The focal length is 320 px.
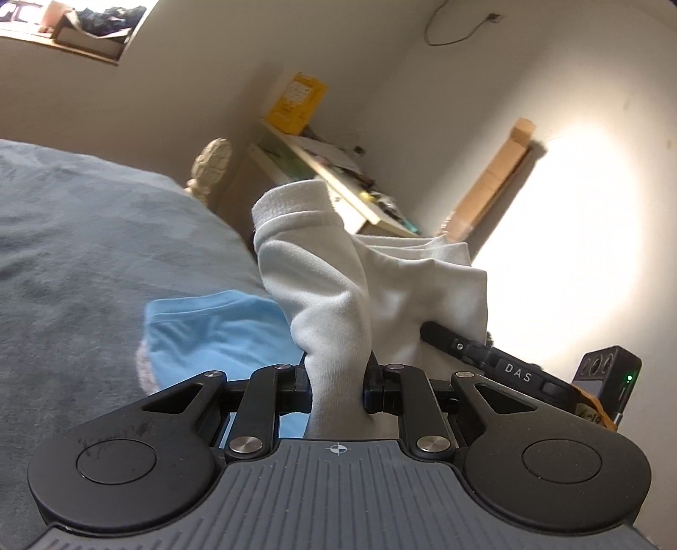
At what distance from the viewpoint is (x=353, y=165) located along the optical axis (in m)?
1.295

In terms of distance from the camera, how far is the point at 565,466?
0.045 meters

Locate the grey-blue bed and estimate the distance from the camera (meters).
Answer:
[84,219], 0.368 meters

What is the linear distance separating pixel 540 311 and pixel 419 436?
1192 mm

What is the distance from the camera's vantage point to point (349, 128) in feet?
4.974

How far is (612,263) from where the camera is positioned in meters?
0.855

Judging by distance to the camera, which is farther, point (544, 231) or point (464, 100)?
point (464, 100)

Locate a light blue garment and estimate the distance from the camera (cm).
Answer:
(212,330), 23.0 cm

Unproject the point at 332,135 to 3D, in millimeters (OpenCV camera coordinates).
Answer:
(-44, -751, 1499)

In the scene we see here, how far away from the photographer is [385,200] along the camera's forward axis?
3.897 ft

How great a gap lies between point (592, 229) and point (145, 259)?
1.353 m

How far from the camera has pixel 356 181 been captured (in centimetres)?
123.2

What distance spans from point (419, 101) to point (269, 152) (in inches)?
30.50

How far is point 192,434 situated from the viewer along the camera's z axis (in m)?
0.061

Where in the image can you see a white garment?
(338, 280)

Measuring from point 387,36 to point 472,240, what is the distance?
1195 millimetres

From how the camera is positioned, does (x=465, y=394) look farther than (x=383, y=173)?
No

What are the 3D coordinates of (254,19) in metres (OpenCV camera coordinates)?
(-0.357, -1.090, 0.940)

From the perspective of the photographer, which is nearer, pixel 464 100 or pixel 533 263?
pixel 533 263

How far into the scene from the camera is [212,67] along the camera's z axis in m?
0.995
